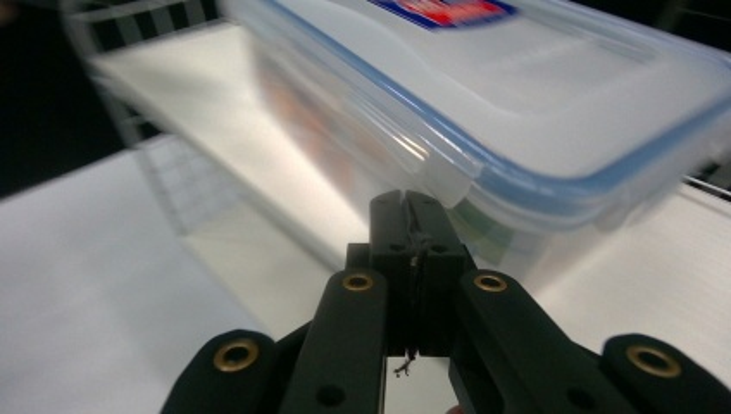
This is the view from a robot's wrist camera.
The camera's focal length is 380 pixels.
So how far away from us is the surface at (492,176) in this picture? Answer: Estimated at 101 millimeters.
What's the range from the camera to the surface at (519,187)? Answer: Somewhere near 96 millimeters.
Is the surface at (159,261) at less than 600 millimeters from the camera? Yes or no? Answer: yes
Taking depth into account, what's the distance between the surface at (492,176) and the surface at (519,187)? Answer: Just about 8 millimeters.
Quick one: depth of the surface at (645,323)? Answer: It's roughly 347 millimeters from the lens.
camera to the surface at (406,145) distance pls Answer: Its depth is about 138 millimeters.
